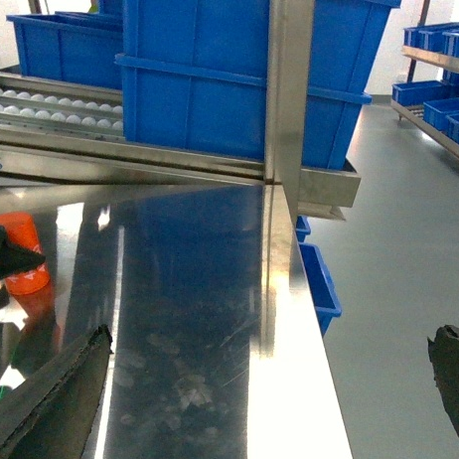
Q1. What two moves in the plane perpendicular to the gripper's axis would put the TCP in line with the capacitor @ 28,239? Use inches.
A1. left 9.2in, down 5.4in

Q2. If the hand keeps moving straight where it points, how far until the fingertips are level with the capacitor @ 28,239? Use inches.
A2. ~11.5in

